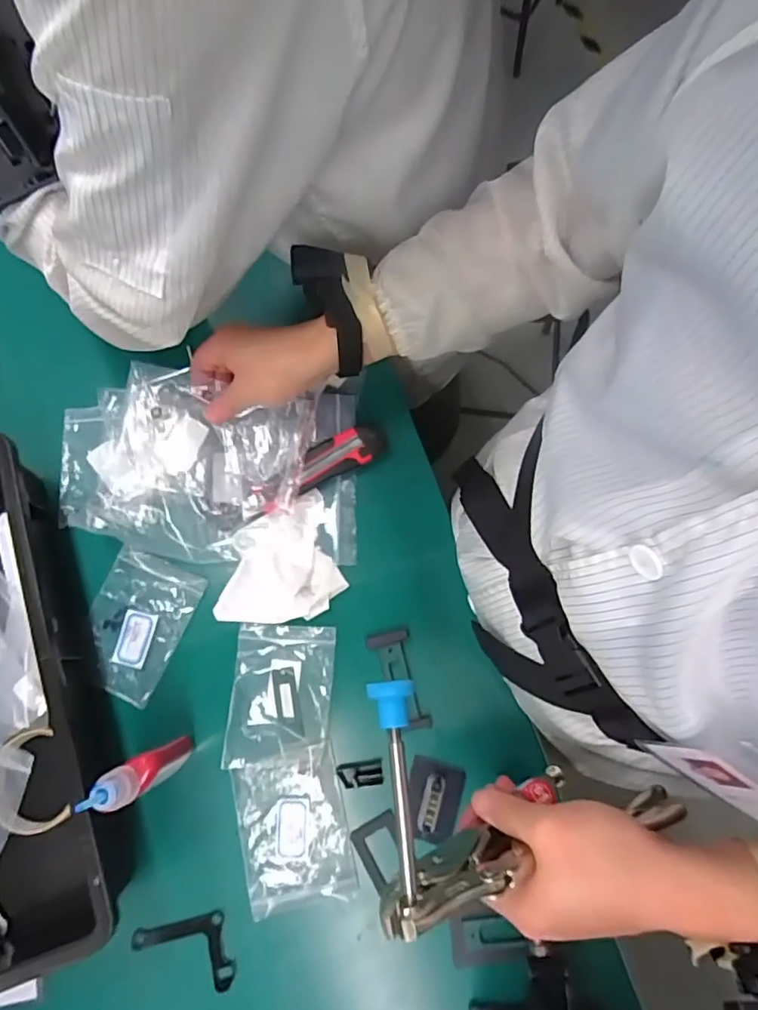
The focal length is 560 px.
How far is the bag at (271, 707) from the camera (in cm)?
51.7
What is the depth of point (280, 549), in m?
0.542
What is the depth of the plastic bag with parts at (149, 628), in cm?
54.3
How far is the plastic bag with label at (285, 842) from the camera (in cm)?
50.0
